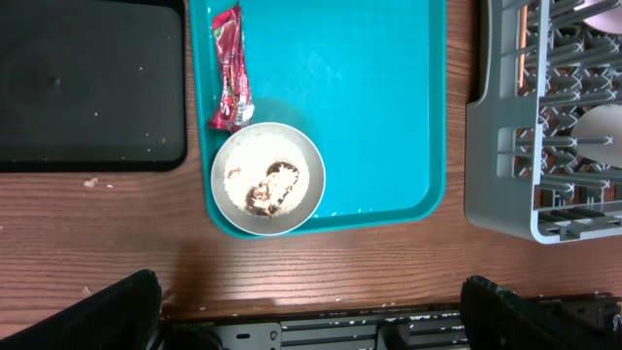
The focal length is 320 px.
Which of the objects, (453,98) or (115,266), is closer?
(115,266)

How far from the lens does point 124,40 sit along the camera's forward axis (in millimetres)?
328

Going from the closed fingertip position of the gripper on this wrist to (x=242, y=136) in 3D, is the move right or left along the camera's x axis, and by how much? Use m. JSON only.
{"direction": "left", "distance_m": 0.072}

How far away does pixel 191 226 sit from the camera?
0.36 meters

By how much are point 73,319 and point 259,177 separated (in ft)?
0.95

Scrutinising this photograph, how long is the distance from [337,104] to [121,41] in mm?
244

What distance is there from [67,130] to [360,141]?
0.32 m

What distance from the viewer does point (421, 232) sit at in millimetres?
432

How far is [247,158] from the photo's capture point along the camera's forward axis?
35.0cm

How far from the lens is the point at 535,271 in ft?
1.58

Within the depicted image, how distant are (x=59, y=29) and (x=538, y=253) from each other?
0.68 meters

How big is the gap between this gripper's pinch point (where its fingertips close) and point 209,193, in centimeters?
28.2

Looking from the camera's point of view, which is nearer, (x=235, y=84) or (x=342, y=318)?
(x=235, y=84)

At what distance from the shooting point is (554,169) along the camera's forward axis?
1.439 feet

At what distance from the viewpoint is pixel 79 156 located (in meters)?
0.33

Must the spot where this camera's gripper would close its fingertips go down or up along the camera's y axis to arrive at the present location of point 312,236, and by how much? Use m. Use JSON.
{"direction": "down", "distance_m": 0.042}

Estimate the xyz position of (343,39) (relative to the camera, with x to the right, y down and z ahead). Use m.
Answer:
(0.038, -0.166, 0.381)

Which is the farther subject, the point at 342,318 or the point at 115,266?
the point at 342,318

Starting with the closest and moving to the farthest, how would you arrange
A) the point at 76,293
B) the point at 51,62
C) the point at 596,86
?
the point at 51,62, the point at 76,293, the point at 596,86

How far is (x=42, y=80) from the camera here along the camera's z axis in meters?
0.32

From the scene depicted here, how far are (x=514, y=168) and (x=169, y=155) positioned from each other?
404 millimetres

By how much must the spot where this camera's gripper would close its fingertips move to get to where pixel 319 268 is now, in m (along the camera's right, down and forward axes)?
(0.010, 0.085, 0.309)

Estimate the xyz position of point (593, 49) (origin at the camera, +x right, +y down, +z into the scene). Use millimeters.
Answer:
(346, -156, 384)

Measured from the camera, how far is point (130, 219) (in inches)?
13.71

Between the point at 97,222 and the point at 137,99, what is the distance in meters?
0.14

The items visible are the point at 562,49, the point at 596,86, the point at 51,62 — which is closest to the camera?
the point at 51,62

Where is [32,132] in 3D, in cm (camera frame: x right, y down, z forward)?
(-28.5, -4.5, 31.9)
